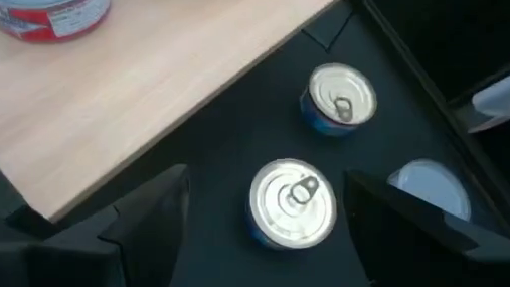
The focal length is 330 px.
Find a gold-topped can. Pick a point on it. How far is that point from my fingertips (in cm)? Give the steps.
Where the fingertips would meet: pixel (269, 178), depth: about 10.9 cm
Gold-topped can: pixel (294, 202), depth: about 31.2 cm
Forward = object depth - fingertip depth = 31.2 - 10.9 = 20.3 cm
Right of the fingertips: about 4.4 cm
Down from the fingertips: about 5.8 cm
Straight-line distance = sqrt(forward^2 + right^2 + down^2) = sqrt(20.3^2 + 4.4^2 + 5.8^2) = 21.6 cm
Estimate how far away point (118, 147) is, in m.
0.20
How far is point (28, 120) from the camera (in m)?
0.19
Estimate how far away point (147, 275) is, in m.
0.07
